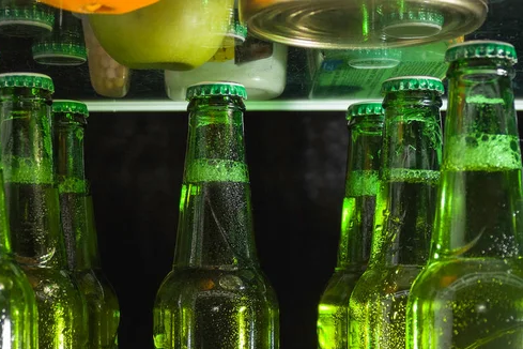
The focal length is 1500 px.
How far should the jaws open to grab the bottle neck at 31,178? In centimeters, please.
~2.3 centimeters
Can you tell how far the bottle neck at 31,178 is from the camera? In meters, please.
~0.718 meters
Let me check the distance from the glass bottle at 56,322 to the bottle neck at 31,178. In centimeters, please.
~7.0 centimeters
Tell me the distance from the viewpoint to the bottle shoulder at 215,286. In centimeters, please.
~72.3 centimeters
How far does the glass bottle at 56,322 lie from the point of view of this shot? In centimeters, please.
~71.7 centimeters
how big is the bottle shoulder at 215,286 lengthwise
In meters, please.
~0.055 meters
